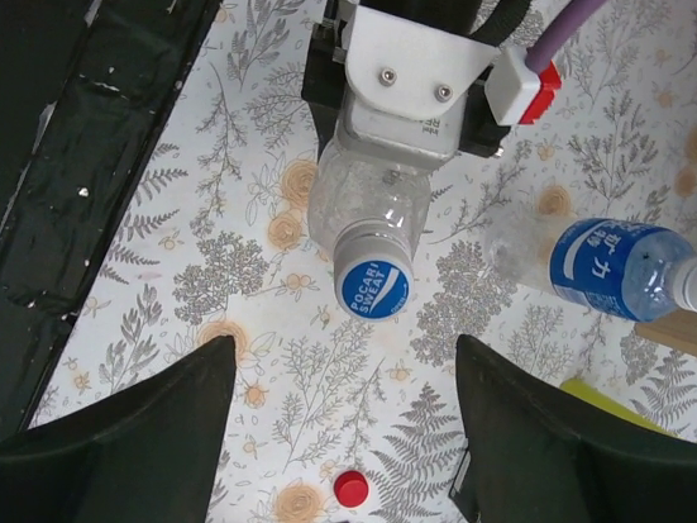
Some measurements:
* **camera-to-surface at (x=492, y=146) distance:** 0.179 m
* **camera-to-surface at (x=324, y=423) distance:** 0.443 m
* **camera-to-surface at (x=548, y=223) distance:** 0.395 m
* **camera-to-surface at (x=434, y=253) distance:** 0.445 m
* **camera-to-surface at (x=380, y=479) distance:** 0.468 m
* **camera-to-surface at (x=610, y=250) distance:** 0.315 m
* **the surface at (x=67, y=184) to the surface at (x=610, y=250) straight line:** 0.378 m
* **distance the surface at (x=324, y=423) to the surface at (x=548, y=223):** 0.257 m
